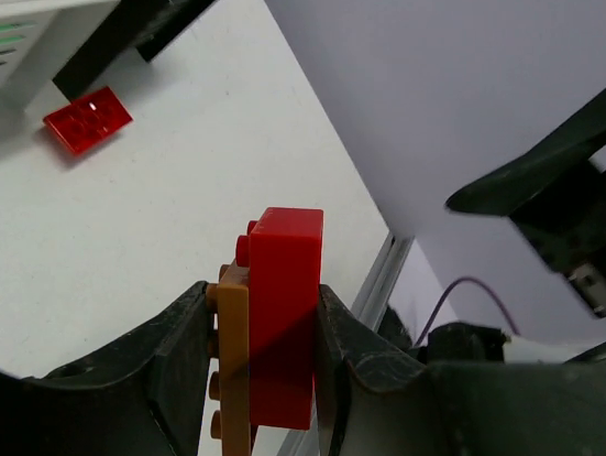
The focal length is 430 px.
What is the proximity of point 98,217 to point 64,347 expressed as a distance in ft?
0.318

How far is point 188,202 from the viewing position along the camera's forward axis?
38.9 centimetres

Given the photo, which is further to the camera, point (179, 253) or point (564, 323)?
point (564, 323)

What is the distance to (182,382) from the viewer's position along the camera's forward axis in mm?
94

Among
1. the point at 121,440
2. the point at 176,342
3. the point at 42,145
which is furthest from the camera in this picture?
the point at 42,145

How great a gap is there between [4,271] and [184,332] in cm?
22.2

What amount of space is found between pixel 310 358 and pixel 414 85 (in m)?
0.597

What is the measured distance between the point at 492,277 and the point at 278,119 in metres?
0.465

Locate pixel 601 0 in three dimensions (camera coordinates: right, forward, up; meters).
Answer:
(0.347, 0.532, 0.264)

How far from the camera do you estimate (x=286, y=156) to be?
53.6 centimetres

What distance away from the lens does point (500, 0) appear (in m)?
0.561

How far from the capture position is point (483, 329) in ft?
1.555

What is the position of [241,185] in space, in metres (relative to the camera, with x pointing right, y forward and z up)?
(-0.065, 0.454, 0.044)

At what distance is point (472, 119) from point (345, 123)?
18.8 cm

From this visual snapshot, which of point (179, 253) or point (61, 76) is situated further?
point (179, 253)

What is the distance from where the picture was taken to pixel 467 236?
0.731 metres

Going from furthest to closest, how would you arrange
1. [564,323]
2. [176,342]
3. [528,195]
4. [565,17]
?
[564,323] → [565,17] → [528,195] → [176,342]

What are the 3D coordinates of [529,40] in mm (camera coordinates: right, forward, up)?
(288, 571, 238)

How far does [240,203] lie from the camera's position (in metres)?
0.445

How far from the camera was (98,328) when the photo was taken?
289mm

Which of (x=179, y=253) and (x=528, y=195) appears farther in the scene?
(x=179, y=253)

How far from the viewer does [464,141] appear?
659mm

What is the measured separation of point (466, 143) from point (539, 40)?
15.5 centimetres
